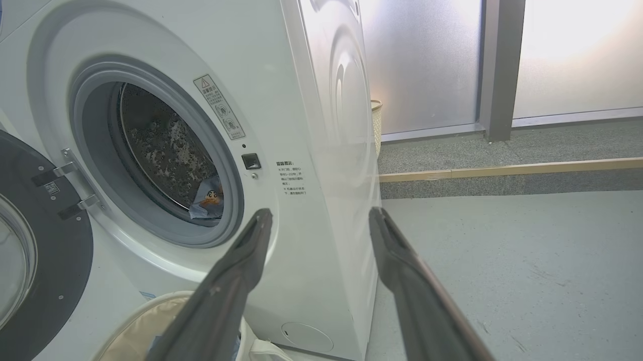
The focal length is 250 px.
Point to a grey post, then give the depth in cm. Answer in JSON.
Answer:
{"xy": [497, 65], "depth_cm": 83.4}

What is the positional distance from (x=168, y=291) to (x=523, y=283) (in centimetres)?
81.0

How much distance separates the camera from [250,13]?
21.6cm

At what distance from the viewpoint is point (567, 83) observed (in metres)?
0.871

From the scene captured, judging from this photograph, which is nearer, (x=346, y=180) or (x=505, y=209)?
(x=346, y=180)

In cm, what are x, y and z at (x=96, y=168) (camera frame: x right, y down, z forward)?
(-39.6, -1.8, 42.7)

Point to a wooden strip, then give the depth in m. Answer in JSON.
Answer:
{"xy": [502, 170], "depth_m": 0.779}

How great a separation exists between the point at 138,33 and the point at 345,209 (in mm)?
339

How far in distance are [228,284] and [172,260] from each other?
529mm

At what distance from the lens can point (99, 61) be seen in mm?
309

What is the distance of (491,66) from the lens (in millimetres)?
864

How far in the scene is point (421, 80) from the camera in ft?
3.384

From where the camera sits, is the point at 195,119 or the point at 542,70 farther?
the point at 542,70

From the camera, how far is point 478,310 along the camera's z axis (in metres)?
0.522

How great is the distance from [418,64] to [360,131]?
724 millimetres

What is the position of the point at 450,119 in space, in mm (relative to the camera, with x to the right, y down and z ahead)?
(573, -259, 1071)

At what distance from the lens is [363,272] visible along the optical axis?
47.7 centimetres

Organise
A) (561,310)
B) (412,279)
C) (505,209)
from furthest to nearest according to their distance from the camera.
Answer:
(505,209), (561,310), (412,279)

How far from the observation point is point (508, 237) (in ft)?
2.184
